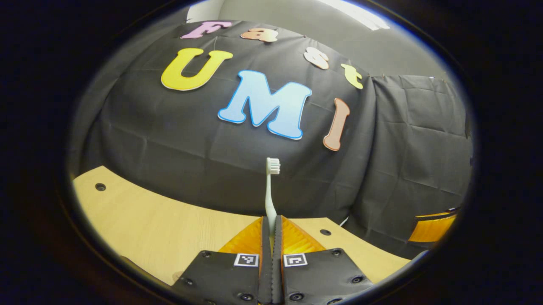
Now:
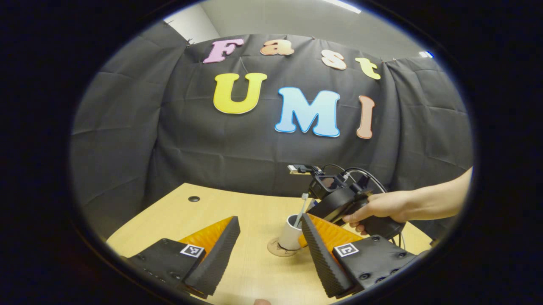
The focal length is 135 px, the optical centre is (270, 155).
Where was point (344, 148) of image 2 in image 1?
[304, 157]
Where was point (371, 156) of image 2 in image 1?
[334, 172]
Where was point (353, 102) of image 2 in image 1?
[326, 103]
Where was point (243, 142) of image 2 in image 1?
[174, 126]
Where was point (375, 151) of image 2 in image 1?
[339, 166]
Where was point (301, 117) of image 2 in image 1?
[256, 106]
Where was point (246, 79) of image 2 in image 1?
[209, 55]
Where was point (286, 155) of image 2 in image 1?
[224, 152]
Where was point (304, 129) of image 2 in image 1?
[256, 122]
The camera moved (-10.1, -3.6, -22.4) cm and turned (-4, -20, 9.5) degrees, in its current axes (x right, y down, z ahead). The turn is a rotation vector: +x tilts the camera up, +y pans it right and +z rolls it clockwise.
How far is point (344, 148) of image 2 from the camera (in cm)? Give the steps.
In image 1: (304, 157)
Lens distortion: too large to triangulate
Estimated depth ≈ 79.7 cm
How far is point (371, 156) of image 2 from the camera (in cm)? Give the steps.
In image 1: (334, 172)
Lens distortion: too large to triangulate
Estimated depth ≈ 79.4 cm
